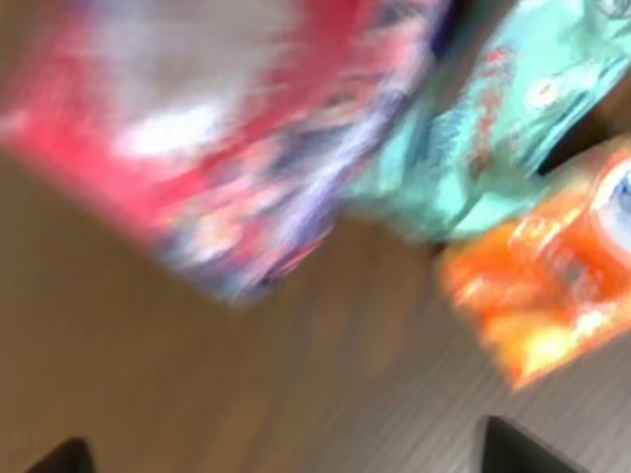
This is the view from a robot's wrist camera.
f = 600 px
Which one is deeper in the image, the spot at pixel (485, 43) or the spot at pixel (514, 413)?
Answer: spot at pixel (514, 413)
Taking 3.8 inches as the threshold, is the spot at pixel (378, 136) beyond it from the camera? Answer yes or no.
Answer: yes
Work out how far the spot at pixel (55, 118) is from the camera's viewpoint. I need it in inches.
Answer: 8.2
I want to know how far the spot at pixel (281, 0) is from the camera. I need it in inches.
Answer: 7.1
How far back from the lens is the spot at pixel (364, 83), in inches?
Answer: 7.2
depth of the spot at pixel (143, 19)
I need it in inches.
Answer: 7.4
How far is the spot at pixel (514, 413) away from the spot at pixel (143, 19), in inches?
Answer: 7.9
